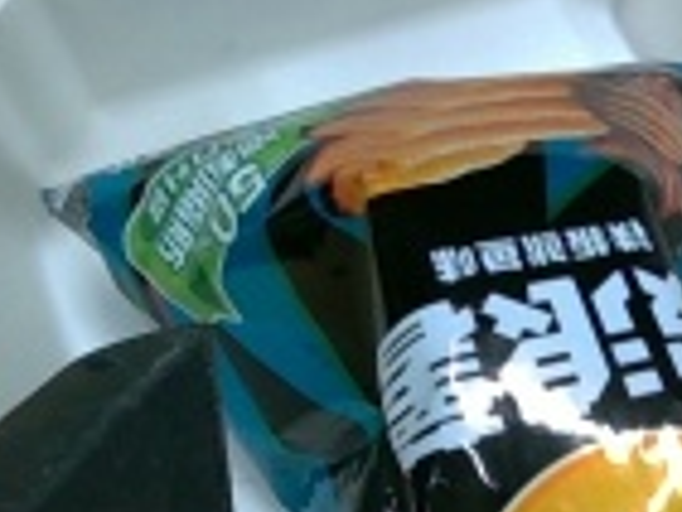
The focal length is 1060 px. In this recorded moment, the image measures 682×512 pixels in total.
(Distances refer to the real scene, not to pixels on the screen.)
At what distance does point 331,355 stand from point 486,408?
5.5 cm

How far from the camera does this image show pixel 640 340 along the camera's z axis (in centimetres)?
14.4

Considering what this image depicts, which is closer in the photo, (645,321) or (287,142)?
(645,321)

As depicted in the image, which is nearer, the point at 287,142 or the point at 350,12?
the point at 287,142

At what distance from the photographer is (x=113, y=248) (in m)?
0.233

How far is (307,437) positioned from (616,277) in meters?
0.077

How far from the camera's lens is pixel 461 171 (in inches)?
6.75

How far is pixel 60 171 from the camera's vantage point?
290mm

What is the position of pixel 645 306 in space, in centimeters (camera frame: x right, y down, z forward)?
(4.4, 0.7, 14.8)

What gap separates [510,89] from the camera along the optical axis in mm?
203

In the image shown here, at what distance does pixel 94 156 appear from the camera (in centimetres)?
29.8

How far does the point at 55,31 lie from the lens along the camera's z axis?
27.5 centimetres

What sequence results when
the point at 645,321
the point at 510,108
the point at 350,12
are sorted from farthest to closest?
the point at 350,12 > the point at 510,108 > the point at 645,321

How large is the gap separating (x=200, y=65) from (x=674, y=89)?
0.435ft

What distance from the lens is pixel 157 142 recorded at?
0.304m

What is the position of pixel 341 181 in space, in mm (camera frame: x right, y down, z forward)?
(1, -12, 181)

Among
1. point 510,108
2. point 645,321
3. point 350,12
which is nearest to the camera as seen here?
point 645,321

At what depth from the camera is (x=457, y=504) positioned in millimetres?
136

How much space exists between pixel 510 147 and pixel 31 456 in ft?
0.376

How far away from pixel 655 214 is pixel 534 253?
2.4 cm

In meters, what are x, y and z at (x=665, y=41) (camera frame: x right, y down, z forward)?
(0.094, -0.063, 0.296)
